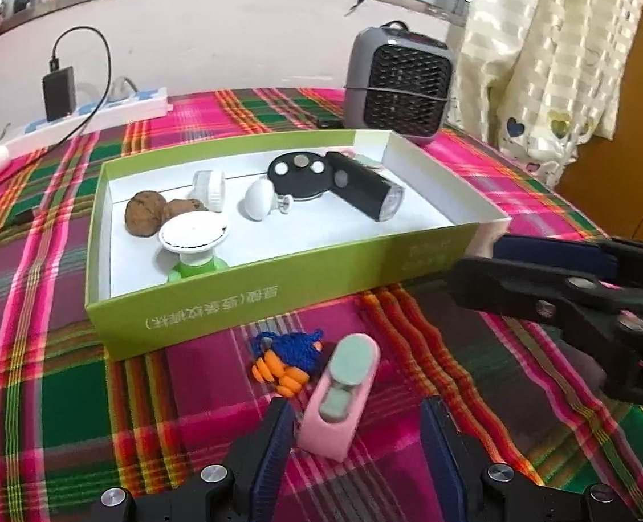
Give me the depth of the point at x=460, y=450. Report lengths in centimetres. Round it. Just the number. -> 8
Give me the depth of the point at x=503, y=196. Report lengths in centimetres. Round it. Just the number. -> 33
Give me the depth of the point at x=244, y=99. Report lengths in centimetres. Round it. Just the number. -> 47
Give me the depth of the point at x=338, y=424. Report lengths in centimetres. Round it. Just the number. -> 11
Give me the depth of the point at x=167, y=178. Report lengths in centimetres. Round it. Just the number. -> 24
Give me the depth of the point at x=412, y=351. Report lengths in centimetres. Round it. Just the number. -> 16
